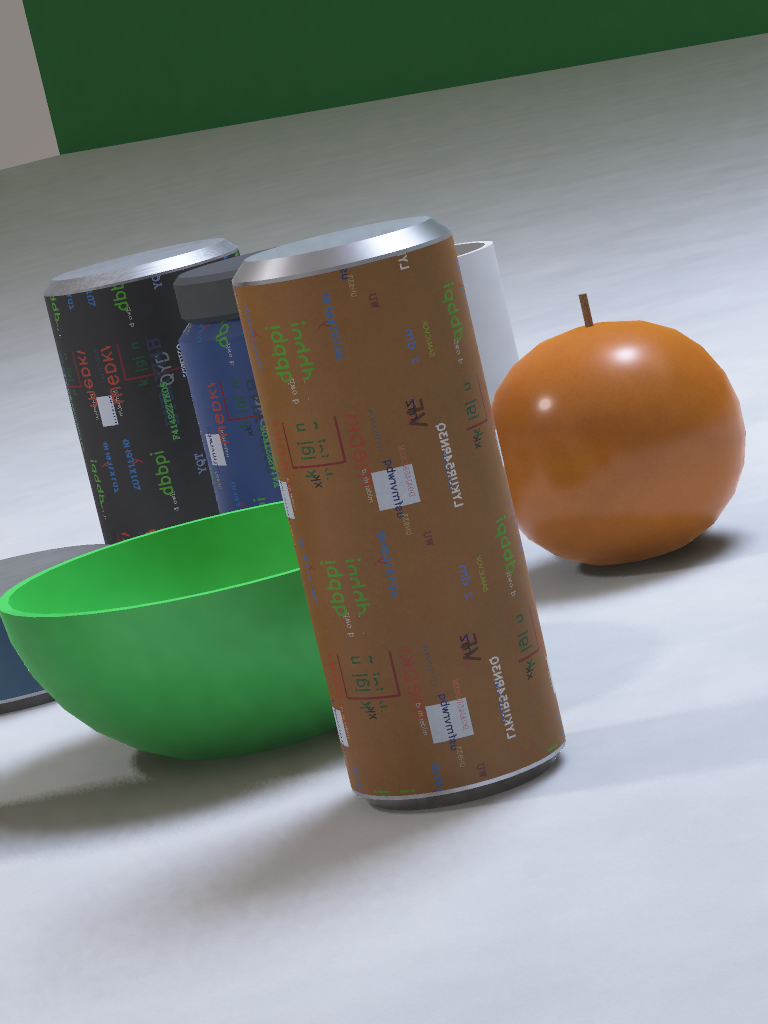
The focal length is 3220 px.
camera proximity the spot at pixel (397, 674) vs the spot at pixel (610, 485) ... spot at pixel (397, 674)
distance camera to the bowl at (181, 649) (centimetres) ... 81.7
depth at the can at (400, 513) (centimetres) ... 74.0
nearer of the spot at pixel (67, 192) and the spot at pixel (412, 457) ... spot at pixel (412, 457)
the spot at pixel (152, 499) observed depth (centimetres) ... 117.0
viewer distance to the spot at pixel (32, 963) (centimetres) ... 70.5
